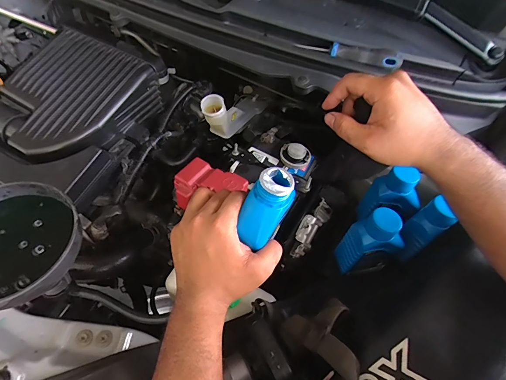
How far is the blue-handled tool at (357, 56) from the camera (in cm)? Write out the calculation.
Edges: (296, 43), (400, 67)
Actual size across the view ≈ 14.5 cm
Size in the image = √((400 − 296)² + (67 − 43)²) = 107 px
Focal length ≈ 310 px
Distance = focal length × actual size ÷ size in the image = 310 × 14.5 ÷ 107 = 42.0 cm
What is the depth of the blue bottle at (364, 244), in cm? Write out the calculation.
Edges: (337, 265), (402, 222)
Actual size across the view ≈ 10.9 cm
Size in the image = √((402 − 337)² + (265 − 222)²) = 78 px
Distance = focal length × actual size ÷ size in the image = 310 × 10.9 ÷ 78 = 43.3 cm
